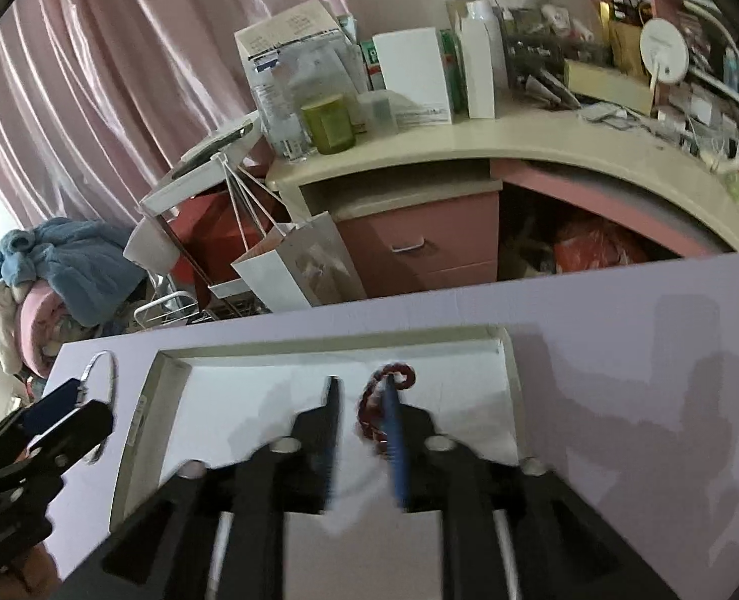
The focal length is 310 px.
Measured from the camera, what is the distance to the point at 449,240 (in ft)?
1.952

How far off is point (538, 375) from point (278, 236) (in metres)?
0.472

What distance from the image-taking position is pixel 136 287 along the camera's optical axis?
34.31 inches

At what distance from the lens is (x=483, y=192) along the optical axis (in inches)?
20.08

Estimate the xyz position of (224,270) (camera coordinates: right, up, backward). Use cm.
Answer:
(-30.0, 6.2, -59.5)

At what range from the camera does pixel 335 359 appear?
0.215 metres

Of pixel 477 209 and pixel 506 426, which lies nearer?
pixel 506 426

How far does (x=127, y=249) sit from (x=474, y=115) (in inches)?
26.70

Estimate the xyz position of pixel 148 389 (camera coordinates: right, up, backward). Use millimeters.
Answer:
(-200, -80, -222)

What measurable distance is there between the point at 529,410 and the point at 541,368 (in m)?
0.030

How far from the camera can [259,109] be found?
0.434m

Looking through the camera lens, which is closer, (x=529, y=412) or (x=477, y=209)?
(x=529, y=412)

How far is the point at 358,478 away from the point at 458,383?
0.279 feet

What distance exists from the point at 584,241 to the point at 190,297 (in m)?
0.989

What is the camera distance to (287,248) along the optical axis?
48.8 centimetres

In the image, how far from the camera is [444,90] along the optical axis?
1.400 ft

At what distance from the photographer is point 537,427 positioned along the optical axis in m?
0.154

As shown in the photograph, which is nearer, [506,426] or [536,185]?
[506,426]

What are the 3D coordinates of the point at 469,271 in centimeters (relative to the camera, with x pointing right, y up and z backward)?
(22.2, 6.3, -66.4)

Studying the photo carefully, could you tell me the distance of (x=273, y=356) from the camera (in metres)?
0.226

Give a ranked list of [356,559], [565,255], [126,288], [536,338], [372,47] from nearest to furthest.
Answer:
[356,559], [536,338], [372,47], [565,255], [126,288]

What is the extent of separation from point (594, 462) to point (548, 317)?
0.354ft

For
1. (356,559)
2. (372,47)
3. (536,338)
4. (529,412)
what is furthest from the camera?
(372,47)
